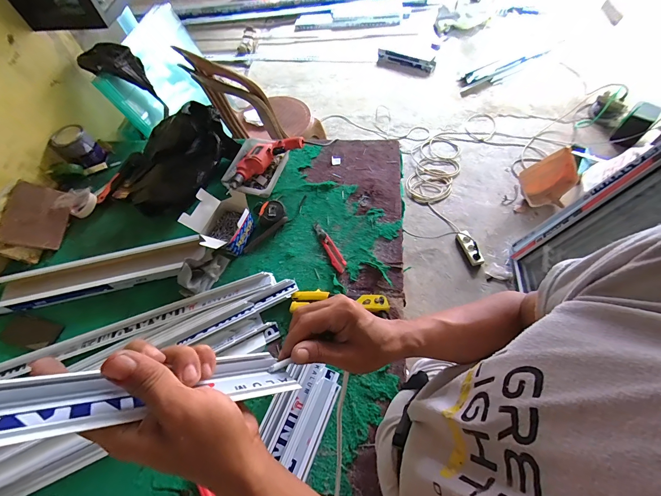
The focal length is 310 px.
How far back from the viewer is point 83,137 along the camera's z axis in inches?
42.06

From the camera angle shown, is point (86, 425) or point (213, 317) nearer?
point (86, 425)

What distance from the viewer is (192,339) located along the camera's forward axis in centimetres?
74.4

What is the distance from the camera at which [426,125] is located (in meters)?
2.14

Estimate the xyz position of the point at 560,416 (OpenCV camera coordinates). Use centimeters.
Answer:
(14.8, 10.8, 19.7)

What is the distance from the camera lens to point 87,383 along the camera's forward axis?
219mm

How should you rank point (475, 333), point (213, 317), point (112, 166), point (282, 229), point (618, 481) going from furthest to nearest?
point (112, 166), point (282, 229), point (213, 317), point (475, 333), point (618, 481)

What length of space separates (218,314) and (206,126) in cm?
59.2

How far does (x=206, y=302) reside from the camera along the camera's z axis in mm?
814

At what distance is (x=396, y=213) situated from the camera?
2.992 feet

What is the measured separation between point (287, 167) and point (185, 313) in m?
0.56

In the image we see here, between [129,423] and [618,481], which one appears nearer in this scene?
[618,481]

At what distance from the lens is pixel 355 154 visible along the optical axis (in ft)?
3.47

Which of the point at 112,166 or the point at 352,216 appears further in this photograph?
the point at 112,166

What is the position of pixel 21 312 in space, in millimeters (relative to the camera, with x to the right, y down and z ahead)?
(-852, 179, 847)

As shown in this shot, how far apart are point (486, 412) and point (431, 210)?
1.57 metres

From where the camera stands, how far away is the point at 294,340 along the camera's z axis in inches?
12.43

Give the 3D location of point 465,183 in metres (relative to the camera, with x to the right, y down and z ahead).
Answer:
(0.794, -0.381, 1.805)

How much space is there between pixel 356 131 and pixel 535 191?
1158 mm

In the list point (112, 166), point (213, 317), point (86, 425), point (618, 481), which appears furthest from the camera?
point (112, 166)

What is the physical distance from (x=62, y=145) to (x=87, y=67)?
0.32 m

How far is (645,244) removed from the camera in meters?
0.22

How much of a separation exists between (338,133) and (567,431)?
2.14m
